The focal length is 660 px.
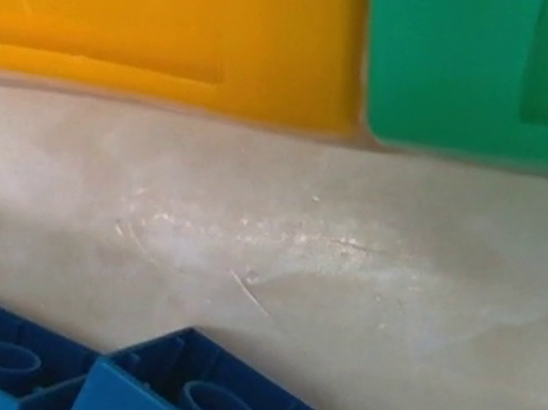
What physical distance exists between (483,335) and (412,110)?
0.157ft

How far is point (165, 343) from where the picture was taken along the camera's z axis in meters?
0.105

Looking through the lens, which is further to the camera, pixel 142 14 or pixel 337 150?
pixel 337 150

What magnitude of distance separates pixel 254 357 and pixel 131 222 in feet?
0.112

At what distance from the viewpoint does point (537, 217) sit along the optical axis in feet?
0.341

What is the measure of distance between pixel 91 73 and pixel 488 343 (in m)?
0.072

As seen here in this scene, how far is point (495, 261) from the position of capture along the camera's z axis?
0.345ft

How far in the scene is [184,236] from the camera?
4.74 inches

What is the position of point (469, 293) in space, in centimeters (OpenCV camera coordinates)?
(3.1, 1.4, 10.6)

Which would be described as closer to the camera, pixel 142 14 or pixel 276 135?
pixel 142 14

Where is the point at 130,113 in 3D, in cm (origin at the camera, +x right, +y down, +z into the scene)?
(-2.7, -1.7, 12.4)

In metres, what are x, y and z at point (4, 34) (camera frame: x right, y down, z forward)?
(-0.038, -0.024, 0.091)

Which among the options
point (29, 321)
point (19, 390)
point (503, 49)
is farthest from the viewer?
point (29, 321)

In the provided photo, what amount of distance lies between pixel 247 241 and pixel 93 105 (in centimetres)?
4.1

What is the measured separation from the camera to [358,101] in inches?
3.00

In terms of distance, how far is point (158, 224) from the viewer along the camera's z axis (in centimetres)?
12.2

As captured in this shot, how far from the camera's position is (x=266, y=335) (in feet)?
0.378

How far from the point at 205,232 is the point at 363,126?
0.048 metres

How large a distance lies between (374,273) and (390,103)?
1.71 inches

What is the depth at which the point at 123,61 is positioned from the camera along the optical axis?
0.286 feet

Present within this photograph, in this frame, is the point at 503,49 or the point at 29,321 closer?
the point at 503,49

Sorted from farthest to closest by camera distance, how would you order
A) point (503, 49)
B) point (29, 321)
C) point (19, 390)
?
point (29, 321) → point (19, 390) → point (503, 49)

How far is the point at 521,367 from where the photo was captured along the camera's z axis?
0.103 metres
